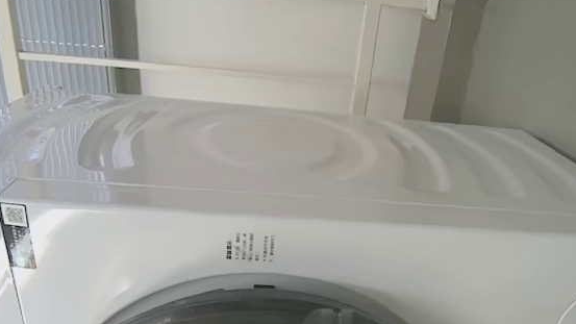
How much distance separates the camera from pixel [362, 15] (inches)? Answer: The z-distance from the camera to pixel [362, 15] is 47.4 in.
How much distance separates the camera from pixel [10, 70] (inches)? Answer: The z-distance from the camera to pixel [10, 70] is 45.6 in.
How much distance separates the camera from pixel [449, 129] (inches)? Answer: The z-distance from the camera to pixel [449, 129] is 30.6 in.
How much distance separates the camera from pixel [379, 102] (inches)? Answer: The z-distance from the camera to pixel [379, 102] is 51.4 in.
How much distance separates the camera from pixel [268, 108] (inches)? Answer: The z-distance from the camera to pixel [268, 108] is 31.2 in.
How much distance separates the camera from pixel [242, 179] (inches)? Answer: The z-distance from the camera to pixel [242, 179] is 21.0 in.
